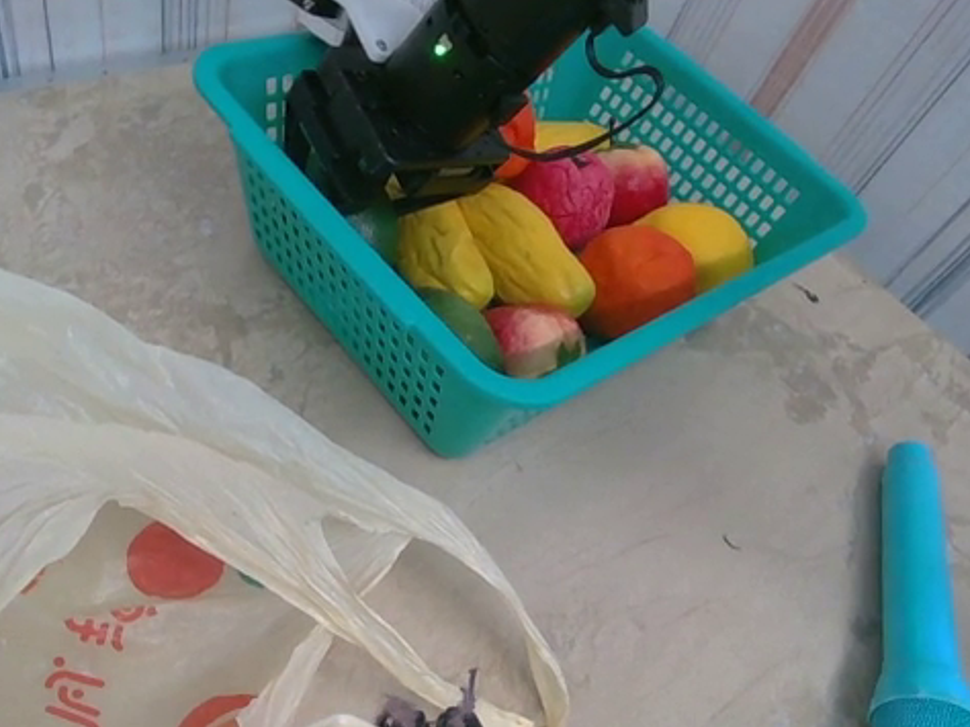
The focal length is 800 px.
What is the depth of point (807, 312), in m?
0.614
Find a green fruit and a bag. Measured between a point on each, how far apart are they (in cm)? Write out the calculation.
Green fruit: pixel (473, 318), depth ≈ 41.8 cm
Bag: pixel (72, 564), depth ≈ 34.3 cm
Difference in the image plane ≈ 21.5 cm
Depth difference = 41.8 − 34.3 = 7.5 cm
Straight-line distance = √(difference in the image plane² + depth difference²) = √(21.5² + 7.5²) = 22.8 cm
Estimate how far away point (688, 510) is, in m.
0.464
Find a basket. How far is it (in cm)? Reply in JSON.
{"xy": [731, 160], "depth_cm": 55.3}
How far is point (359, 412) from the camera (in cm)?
43.8
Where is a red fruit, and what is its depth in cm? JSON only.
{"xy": [574, 191], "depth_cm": 50.6}
